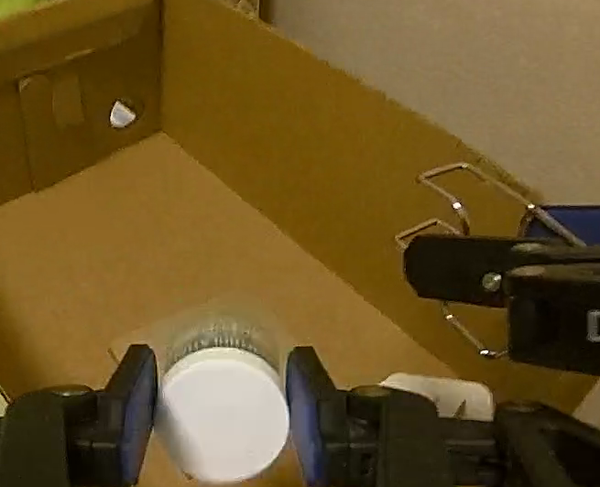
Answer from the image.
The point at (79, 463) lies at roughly 101 millimetres from the camera.
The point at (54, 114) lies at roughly 392 millimetres from the camera.
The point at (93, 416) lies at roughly 107 millimetres from the camera.
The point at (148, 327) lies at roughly 359 millimetres from the camera.
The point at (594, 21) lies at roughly 685 millimetres from the camera.
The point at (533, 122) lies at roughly 802 millimetres from the camera.
